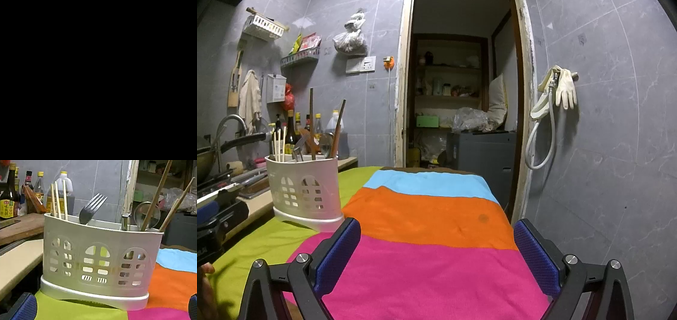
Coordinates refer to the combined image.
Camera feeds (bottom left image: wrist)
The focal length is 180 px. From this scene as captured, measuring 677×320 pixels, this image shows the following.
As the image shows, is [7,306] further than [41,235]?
No

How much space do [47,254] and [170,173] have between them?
7.093ft

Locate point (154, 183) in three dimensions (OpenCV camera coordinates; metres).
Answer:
(0.681, -0.700, 2.083)

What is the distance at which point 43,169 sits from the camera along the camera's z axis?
0.890m

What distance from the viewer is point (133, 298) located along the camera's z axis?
10.69 inches

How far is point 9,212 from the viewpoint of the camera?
0.741 m

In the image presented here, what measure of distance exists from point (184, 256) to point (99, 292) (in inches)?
15.46

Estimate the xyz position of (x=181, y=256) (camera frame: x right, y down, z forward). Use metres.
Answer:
(0.266, 0.052, 0.544)

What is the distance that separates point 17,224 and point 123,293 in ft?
1.555

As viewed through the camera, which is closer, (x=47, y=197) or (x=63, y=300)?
(x=63, y=300)

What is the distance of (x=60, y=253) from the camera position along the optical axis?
0.871 feet

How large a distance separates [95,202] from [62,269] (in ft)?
0.425

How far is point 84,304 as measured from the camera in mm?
268

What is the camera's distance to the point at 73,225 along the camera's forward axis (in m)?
0.248

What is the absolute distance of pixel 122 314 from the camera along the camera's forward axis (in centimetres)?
25.3

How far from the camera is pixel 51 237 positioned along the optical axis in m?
0.267

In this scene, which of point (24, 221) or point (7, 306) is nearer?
point (7, 306)
